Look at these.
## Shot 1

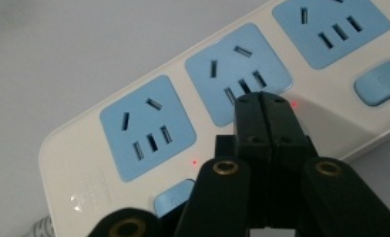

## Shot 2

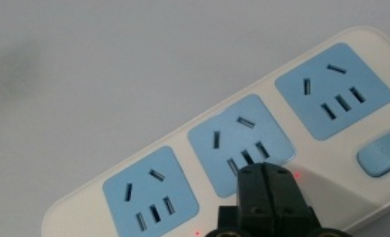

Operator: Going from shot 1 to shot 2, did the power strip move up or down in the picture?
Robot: down
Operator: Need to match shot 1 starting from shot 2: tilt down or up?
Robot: down
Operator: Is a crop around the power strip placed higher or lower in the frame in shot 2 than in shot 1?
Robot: lower
